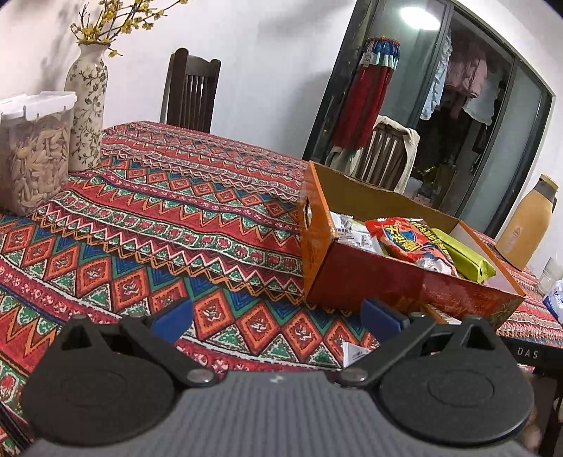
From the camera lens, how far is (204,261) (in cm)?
23.8

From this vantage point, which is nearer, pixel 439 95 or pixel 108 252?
pixel 108 252

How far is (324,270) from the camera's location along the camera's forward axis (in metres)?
0.21

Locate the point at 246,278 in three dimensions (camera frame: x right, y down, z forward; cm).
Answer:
(-2.9, 4.1, 24.1)

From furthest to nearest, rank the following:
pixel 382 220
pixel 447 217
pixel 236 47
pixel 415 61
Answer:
pixel 415 61 > pixel 236 47 > pixel 447 217 > pixel 382 220

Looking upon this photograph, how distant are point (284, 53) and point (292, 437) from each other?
2003 mm

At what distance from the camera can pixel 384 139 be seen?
5.057 ft

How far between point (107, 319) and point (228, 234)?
16.1 cm

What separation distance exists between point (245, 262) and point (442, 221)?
0.39m

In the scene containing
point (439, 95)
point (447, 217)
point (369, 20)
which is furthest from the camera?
point (439, 95)

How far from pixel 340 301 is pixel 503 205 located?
2.98 metres

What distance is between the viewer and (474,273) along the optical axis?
0.27m

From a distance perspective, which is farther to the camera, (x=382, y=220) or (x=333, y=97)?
(x=333, y=97)

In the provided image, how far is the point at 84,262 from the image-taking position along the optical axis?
183mm

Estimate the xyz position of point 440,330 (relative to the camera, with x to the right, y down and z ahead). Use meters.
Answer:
(0.061, 0.037, 0.081)

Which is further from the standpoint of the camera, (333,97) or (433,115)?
(433,115)

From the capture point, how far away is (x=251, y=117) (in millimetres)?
1783

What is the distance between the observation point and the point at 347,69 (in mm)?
1437

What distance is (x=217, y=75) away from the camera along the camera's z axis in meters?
0.97

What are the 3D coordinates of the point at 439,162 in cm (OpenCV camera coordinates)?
(250.5, -112.4, 341.4)

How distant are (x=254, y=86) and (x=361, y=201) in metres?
1.63

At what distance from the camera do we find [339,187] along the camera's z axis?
40.6 cm

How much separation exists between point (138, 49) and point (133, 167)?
372mm
